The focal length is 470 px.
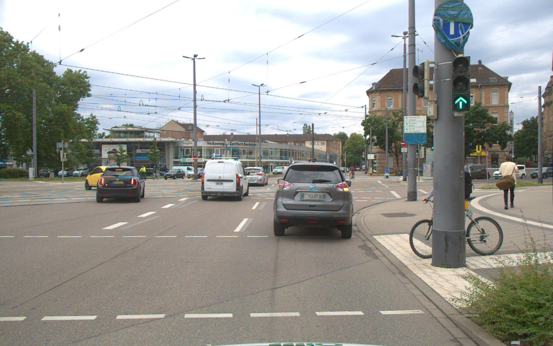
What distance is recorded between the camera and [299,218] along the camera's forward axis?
9.86 meters

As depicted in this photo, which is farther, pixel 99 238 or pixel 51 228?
pixel 51 228

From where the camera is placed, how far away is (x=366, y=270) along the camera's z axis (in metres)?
7.28

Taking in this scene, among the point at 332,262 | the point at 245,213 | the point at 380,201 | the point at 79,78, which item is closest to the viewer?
the point at 332,262

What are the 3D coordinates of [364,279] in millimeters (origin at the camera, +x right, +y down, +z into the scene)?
(1182, 1486, 6620)

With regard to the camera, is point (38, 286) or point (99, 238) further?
point (99, 238)

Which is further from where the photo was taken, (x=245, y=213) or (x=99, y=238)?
(x=245, y=213)

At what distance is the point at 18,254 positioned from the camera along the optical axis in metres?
8.21

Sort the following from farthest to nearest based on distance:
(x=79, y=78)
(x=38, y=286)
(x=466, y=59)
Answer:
1. (x=79, y=78)
2. (x=466, y=59)
3. (x=38, y=286)

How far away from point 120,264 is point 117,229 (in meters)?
4.48

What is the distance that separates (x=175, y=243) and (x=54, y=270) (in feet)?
9.55

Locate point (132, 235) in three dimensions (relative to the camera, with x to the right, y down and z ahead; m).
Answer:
(-3.44, 1.42, 10.73)

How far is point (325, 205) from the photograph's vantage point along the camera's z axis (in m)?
9.79

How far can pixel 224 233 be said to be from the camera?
11128 millimetres

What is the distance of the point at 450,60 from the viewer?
7.35 meters

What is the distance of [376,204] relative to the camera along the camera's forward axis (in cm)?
2000

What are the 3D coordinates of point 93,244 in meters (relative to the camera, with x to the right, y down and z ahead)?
(-3.80, 1.43, 9.40)

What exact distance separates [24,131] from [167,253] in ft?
212

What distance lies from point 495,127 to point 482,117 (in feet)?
8.74

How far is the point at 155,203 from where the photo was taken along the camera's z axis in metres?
19.1

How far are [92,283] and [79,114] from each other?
260 ft

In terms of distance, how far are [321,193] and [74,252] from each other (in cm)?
489

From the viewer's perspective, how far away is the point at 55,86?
244 ft
